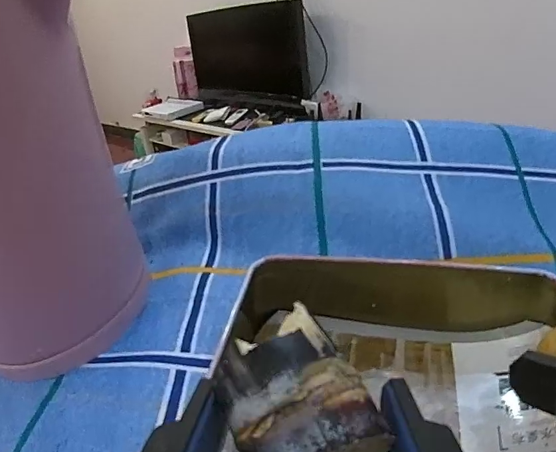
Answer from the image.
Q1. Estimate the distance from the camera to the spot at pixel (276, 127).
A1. The camera is 329mm from the spot at pixel (276, 127).

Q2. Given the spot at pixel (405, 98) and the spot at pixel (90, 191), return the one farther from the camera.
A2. The farther one is the spot at pixel (405, 98).

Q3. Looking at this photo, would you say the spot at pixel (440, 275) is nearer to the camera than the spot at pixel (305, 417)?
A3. No

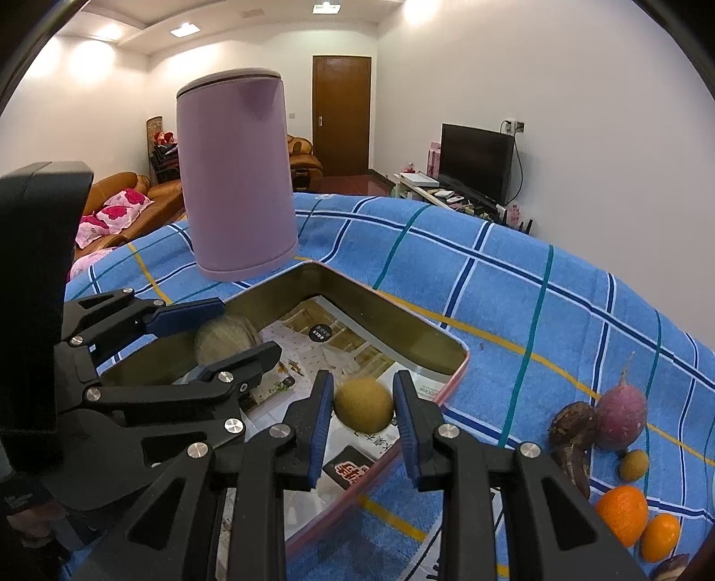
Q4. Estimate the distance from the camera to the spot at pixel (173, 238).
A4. The camera is 323mm from the spot at pixel (173, 238).

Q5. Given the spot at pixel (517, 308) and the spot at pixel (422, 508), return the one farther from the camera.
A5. The farther one is the spot at pixel (517, 308).

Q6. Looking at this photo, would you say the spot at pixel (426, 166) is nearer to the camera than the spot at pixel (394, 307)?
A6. No

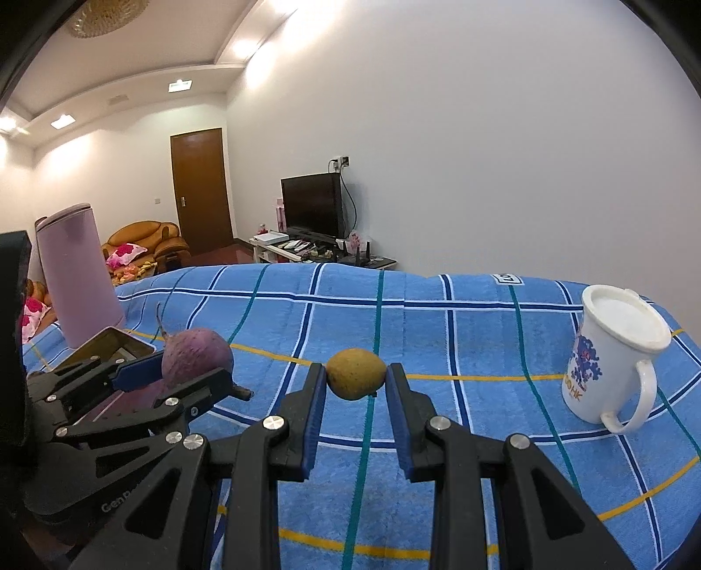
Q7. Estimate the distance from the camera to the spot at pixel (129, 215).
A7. The camera is 2840mm from the spot at pixel (129, 215).

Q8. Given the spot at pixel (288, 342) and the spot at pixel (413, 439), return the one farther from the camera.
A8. The farther one is the spot at pixel (288, 342).

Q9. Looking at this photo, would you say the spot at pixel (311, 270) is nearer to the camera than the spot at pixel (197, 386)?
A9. No

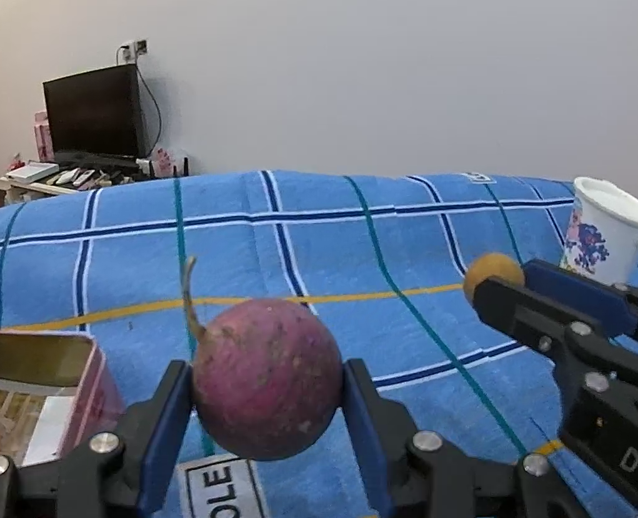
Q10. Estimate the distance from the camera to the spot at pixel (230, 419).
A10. The camera is 92mm from the spot at pixel (230, 419).

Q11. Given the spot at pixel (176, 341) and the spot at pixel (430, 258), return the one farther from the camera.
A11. The farther one is the spot at pixel (430, 258).

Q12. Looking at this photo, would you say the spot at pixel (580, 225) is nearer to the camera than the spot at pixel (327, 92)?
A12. Yes

